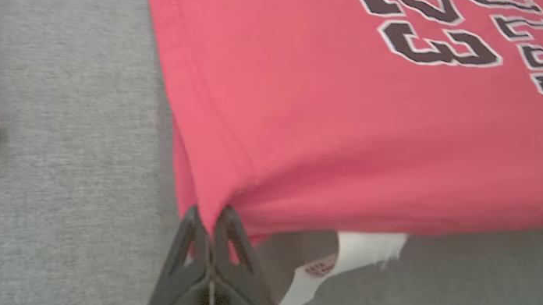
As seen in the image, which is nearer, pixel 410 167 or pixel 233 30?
pixel 410 167

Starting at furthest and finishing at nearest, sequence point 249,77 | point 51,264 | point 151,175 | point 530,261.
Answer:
point 530,261, point 249,77, point 151,175, point 51,264

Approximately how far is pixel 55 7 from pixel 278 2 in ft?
0.425

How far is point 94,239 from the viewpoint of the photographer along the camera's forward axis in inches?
5.87

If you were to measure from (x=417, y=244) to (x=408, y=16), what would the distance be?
0.156 metres

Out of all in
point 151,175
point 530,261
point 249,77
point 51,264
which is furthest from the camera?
point 530,261

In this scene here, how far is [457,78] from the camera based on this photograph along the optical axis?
0.248 metres

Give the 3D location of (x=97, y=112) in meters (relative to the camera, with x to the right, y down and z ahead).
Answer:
(-0.083, -0.020, 0.174)

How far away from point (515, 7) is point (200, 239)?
1.099ft

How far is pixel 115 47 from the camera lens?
196mm

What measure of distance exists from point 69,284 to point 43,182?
1.79 inches

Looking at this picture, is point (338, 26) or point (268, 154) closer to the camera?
point (268, 154)

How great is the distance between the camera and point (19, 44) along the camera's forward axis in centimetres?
17.9

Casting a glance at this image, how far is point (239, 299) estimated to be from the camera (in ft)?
0.238

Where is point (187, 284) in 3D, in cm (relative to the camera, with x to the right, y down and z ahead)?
(-1.7, 2.6, 7.3)

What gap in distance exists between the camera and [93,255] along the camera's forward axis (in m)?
0.146

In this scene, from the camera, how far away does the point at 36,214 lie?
5.69 inches

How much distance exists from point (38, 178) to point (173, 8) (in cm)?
12.0

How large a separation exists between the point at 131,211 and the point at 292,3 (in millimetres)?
163

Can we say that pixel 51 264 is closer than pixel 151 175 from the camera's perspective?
Yes

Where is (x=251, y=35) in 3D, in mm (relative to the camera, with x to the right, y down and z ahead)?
(-12, -65, 219)

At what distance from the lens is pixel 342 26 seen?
0.248 meters

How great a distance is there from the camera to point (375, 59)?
9.35 inches
